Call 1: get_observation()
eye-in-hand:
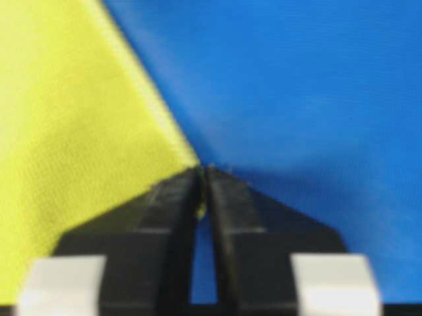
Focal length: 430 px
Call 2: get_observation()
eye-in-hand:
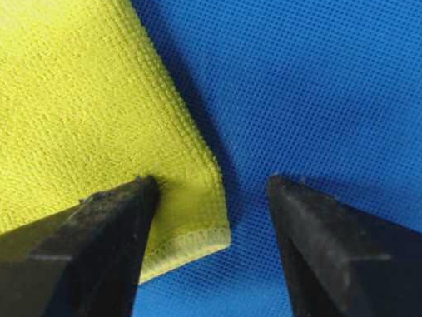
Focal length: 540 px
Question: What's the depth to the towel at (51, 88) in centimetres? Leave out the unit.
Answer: 15.6

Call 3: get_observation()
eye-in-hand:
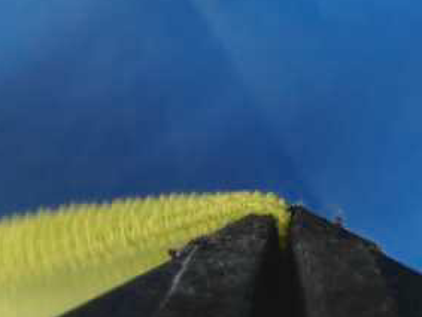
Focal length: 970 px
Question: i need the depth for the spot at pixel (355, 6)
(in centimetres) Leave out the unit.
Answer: 38.0

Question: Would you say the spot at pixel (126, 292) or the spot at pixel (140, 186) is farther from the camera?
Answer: spot at pixel (140, 186)

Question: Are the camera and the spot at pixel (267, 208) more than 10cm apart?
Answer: yes

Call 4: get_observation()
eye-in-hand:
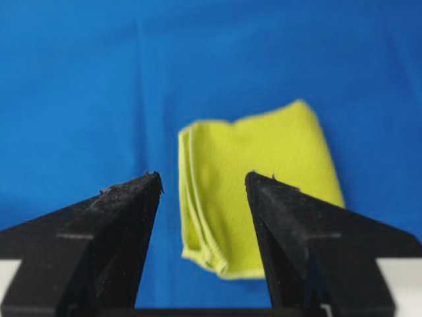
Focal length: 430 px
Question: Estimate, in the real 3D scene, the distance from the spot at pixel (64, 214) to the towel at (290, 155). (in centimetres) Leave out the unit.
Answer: 29.5

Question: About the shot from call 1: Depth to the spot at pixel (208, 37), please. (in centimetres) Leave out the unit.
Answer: 18.3

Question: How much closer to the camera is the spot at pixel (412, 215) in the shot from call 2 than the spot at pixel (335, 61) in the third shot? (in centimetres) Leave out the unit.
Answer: 21.3

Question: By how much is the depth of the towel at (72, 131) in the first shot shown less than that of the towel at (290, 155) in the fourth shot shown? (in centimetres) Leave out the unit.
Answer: 20.0

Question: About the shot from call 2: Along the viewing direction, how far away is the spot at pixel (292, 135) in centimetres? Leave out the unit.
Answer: 16.1

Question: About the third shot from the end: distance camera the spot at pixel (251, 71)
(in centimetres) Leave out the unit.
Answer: 16.1

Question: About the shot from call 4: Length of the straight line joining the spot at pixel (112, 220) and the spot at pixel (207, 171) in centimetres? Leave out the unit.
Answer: 28.4

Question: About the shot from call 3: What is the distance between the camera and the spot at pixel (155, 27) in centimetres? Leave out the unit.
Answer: 39.0

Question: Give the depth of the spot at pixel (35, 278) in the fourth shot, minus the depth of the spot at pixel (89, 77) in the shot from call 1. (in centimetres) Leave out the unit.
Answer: -10.3

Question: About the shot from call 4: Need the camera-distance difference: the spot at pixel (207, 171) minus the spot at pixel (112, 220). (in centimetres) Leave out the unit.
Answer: 28.3

